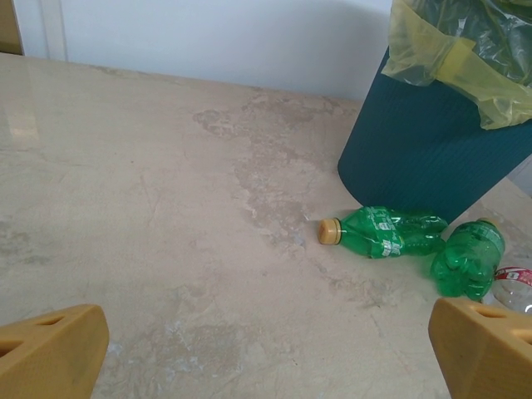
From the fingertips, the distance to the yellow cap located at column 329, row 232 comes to 0.294 metres.
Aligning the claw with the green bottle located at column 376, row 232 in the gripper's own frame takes 0.131 metres to the right and 0.132 metres down.
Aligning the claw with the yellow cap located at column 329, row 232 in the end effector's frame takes 0.075 metres to the right and 0.130 metres down.
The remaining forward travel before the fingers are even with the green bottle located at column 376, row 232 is 0.257 metres.
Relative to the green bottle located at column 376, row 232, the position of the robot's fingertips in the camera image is lower.
